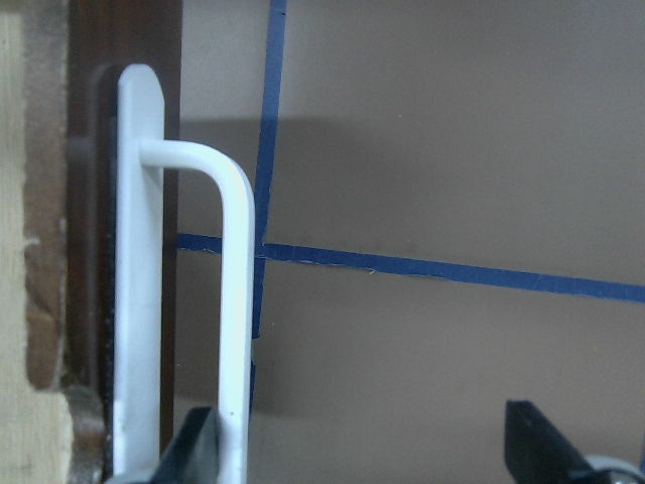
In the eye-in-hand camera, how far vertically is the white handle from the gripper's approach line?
8.7 cm up.
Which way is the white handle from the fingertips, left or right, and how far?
6.3 cm to the left.
